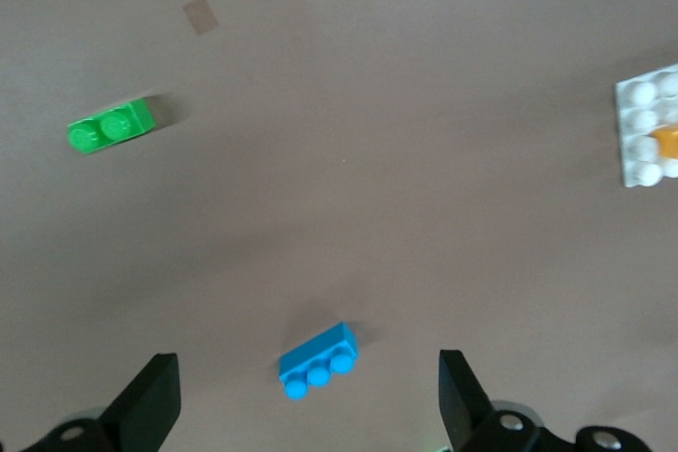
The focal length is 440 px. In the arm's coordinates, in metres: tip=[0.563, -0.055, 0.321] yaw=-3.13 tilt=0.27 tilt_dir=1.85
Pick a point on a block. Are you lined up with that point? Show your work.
Block: pixel (327, 354)
Where the gripper would land: (306, 150)
Gap right in the picture ≈ 0.012 m
Gap up in the picture ≈ -0.235 m
Picture right, in the arm's axes = (cos(yaw), sin(yaw)) = (cos(-3.13), sin(-3.13)) = (-1.000, -0.012)
Picture up, in the arm's axes = (-sin(yaw), cos(yaw)) = (0.012, -1.000)
Move = gap right × picture right + gap up × picture up = 0.012 × (-1.000, -0.012) + (-0.235) × (0.012, -1.000) = (-0.015, 0.235) m
Target = tip + move = (0.563, -0.055) + (-0.015, 0.235) = (0.548, 0.180) m
Length of the move = √((-0.015)² + 0.235²) = 0.235 m
Lined up (within 0.02 m)? 0.235 ≥ 0.02, so no
